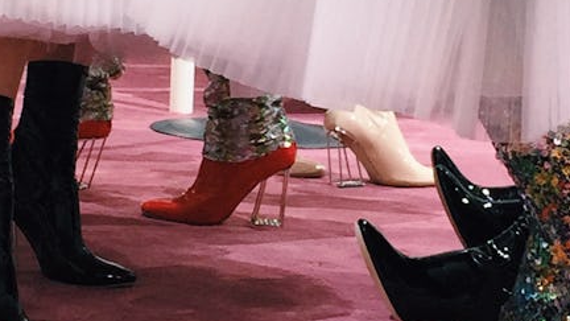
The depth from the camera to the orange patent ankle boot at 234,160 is 310 cm.
